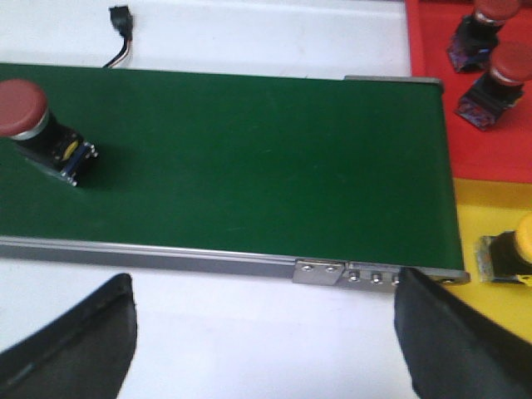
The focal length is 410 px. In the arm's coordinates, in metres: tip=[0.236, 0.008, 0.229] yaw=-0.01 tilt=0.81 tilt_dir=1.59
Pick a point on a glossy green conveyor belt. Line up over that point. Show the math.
Glossy green conveyor belt: at (305, 168)
Going straight down, the gripper lands at: (283, 357)
Offset right in the picture ~ 0.022 m
Offset up in the picture ~ 0.121 m
Picture right, in the arm's axes = (cos(yaw), sin(yaw)) = (cos(-0.01), sin(-0.01)) = (1.000, -0.010)
Picture up, in the arm's axes = (-sin(yaw), cos(yaw)) = (0.010, 1.000)
Move = offset right * picture right + offset up * picture up = 0.022 * (1.000, -0.010) + 0.121 * (0.010, 1.000) = (0.023, 0.121) m
Target = tip + move = (0.236, 0.008) + (0.023, 0.121) = (0.259, 0.129) m
Length of the move = sqrt(0.023**2 + 0.121**2) = 0.123 m
Lined up already (within 0.02 m)? 0.123 >= 0.02, so no
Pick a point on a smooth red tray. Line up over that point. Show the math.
Smooth red tray: at (497, 153)
Going straight down, the gripper lands at: (283, 357)
Offset right in the picture ~ 0.199 m
Offset up in the picture ~ 0.168 m
Picture right, in the arm's axes = (cos(yaw), sin(yaw)) = (cos(-0.01), sin(-0.01)) = (1.000, -0.010)
Picture up, in the arm's axes = (-sin(yaw), cos(yaw)) = (0.010, 1.000)
Move = offset right * picture right + offset up * picture up = 0.199 * (1.000, -0.010) + 0.168 * (0.010, 1.000) = (0.201, 0.166) m
Target = tip + move = (0.236, 0.008) + (0.201, 0.166) = (0.437, 0.174) m
Length of the move = sqrt(0.201**2 + 0.166**2) = 0.261 m
Lined up already (within 0.02 m)? 0.261 >= 0.02, so no
